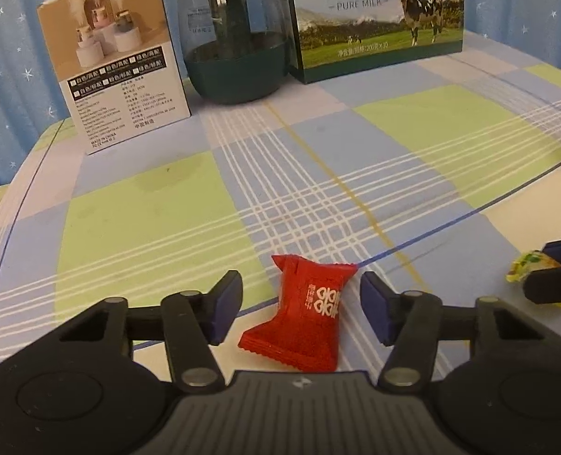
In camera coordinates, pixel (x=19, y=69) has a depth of 57.8 centimetres.
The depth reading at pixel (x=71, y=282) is 21.8 centimetres.
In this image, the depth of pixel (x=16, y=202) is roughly 30.5 centimetres.
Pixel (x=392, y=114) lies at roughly 31.3 centimetres from the camera.
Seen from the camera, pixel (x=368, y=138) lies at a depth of 28.8 centimetres.
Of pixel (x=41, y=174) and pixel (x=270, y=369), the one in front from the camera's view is pixel (x=270, y=369).
